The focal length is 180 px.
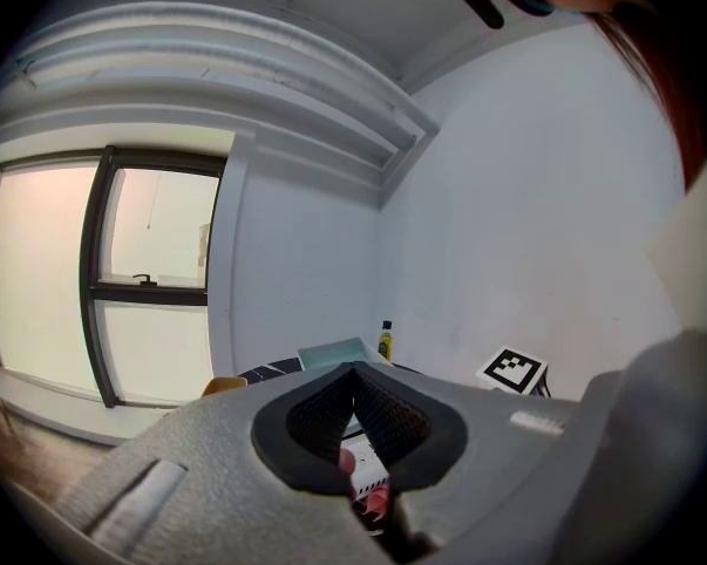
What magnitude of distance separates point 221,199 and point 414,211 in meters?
1.097

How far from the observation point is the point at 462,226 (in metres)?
0.786

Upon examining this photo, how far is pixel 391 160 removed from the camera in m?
1.211

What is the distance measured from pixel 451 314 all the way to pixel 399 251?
52.7 centimetres

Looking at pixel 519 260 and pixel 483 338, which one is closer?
pixel 519 260

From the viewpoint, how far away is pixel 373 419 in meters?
0.082

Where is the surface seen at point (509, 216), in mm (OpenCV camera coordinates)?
(684, -288, 594)

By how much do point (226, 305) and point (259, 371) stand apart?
0.394 meters

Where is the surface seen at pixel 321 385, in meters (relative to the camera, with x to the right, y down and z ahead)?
(-0.016, 0.050, 0.080)

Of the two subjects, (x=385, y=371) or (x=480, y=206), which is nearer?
(x=385, y=371)

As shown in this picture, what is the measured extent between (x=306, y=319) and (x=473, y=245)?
99.7 cm

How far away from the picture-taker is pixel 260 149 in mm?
804

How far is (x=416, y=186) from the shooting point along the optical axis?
1.020 meters

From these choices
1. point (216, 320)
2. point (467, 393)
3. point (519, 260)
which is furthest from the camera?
point (216, 320)

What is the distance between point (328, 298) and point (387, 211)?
2.487ft

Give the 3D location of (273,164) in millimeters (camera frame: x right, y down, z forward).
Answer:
(-466, -679, 860)

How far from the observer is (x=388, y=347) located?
678 millimetres

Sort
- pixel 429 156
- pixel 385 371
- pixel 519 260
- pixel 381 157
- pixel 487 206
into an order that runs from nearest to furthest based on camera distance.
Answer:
pixel 385 371
pixel 519 260
pixel 487 206
pixel 429 156
pixel 381 157

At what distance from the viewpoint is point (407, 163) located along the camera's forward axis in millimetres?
1078

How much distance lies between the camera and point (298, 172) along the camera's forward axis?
0.946m

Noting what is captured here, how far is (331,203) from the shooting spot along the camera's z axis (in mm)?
1082

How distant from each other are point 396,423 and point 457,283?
0.896 meters
